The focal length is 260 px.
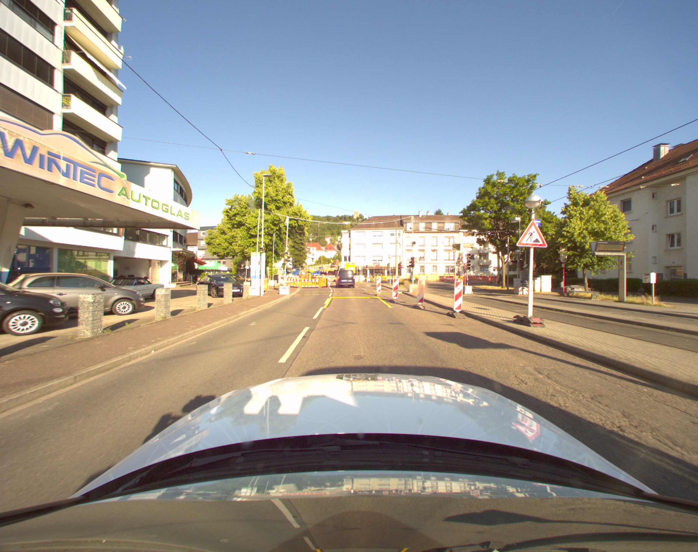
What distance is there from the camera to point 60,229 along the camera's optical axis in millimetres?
15034

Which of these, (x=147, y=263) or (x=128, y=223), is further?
(x=147, y=263)

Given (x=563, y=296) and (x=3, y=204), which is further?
(x=563, y=296)

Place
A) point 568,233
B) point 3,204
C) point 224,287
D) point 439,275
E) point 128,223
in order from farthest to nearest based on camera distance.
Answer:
point 439,275 > point 568,233 > point 224,287 > point 128,223 > point 3,204

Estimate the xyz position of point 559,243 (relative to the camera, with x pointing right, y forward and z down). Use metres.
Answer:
(14.04, 17.80, -2.10)

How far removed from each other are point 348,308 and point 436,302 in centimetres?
474

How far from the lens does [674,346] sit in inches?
223

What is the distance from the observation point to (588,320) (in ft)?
29.2

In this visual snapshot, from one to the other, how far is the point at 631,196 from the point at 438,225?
37301 millimetres

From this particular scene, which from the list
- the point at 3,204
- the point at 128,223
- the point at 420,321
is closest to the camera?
the point at 420,321

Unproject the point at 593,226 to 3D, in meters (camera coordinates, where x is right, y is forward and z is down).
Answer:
(15.47, 16.87, -3.08)

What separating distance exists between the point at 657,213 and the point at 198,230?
3689cm

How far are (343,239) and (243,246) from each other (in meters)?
38.8

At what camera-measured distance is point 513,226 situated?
82.6 feet

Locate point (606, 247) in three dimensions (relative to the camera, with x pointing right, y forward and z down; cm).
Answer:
(1398, 1445, -148)

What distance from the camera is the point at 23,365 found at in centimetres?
435

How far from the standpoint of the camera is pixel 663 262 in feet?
76.2

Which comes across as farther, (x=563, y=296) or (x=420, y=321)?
(x=563, y=296)

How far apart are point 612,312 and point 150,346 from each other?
15273mm

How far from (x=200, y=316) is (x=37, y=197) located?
642 cm

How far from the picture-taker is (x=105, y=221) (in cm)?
1221

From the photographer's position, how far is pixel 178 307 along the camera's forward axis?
37.6 ft

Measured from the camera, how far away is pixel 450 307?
11360mm
